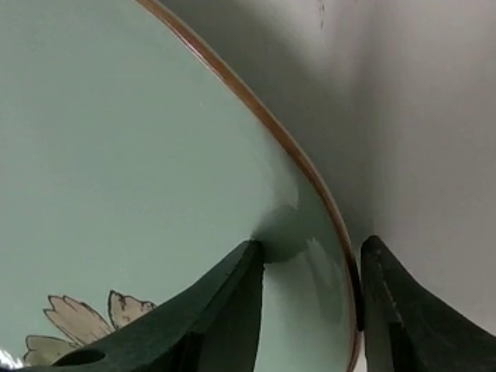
[request] How far left or right of the fingertips is the plate located at (76, 159) (centimetres)?
[reply] The arm's lateral step to align the jaws with the plate located at (76, 159) is 6.5 cm left.
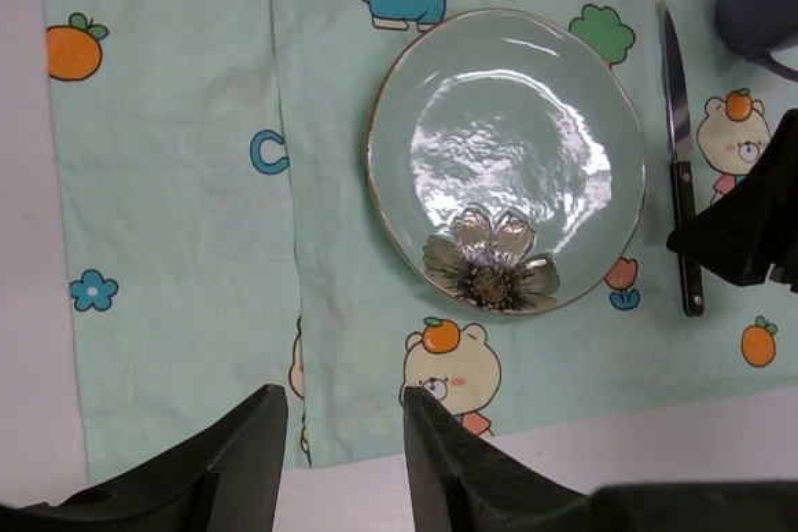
[request] How far left or right of the fingertips is the plate located at (506, 164) (centimetres)?
[reply] The arm's lateral step to align the jaws with the plate located at (506, 164) is 10.4 cm right.
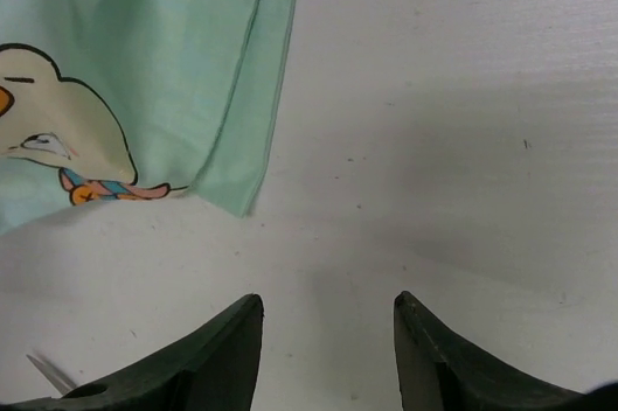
[request] How far left or right of the fingertips is the fabric located at (124, 76) (centimetres)?
[reply] The arm's lateral step to align the jaws with the fabric located at (124, 76) is 8.1 cm left.
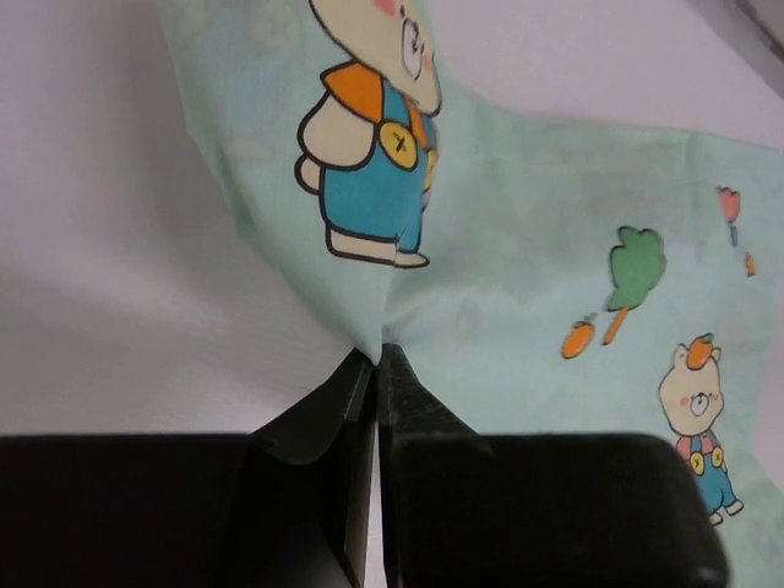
[request] How far left or right of the fingertips is the fabric located at (586, 287) (centimetres)?
[reply] The arm's lateral step to align the jaws with the fabric located at (586, 287) is 10.7 cm right.
